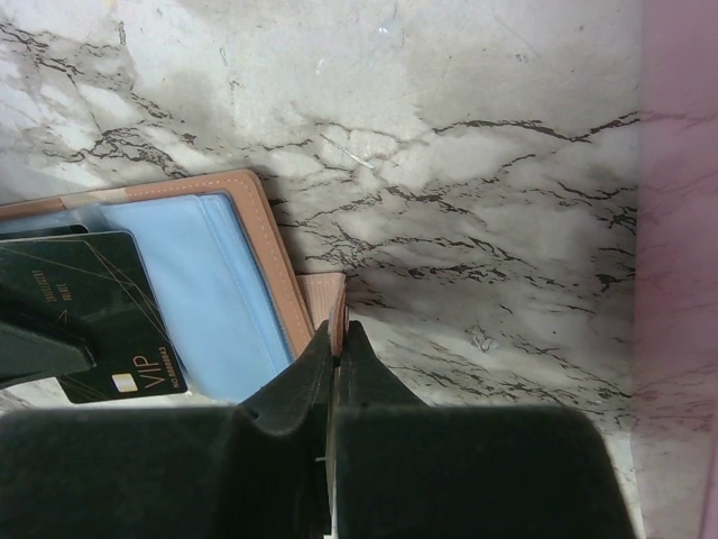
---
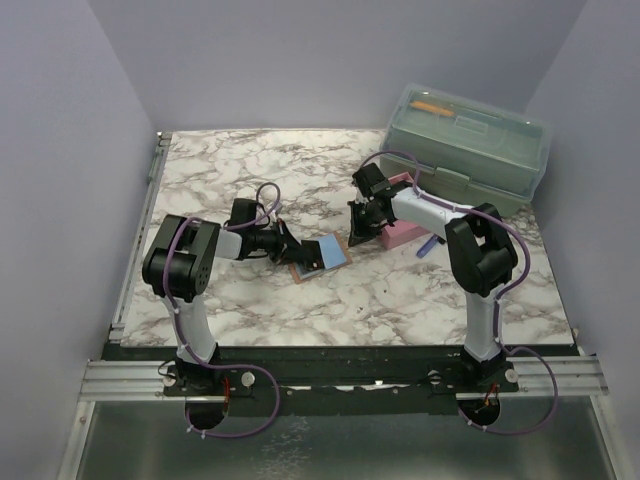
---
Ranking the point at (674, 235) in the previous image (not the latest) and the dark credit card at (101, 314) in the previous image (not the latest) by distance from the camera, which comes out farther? dark credit card at (101, 314) in the previous image (not the latest)
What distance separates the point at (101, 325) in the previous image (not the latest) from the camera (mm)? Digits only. 183
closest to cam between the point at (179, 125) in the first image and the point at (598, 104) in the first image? point at (598, 104) in the first image
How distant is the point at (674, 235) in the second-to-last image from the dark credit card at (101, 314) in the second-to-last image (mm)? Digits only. 201
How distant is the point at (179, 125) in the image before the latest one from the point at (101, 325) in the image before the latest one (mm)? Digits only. 95
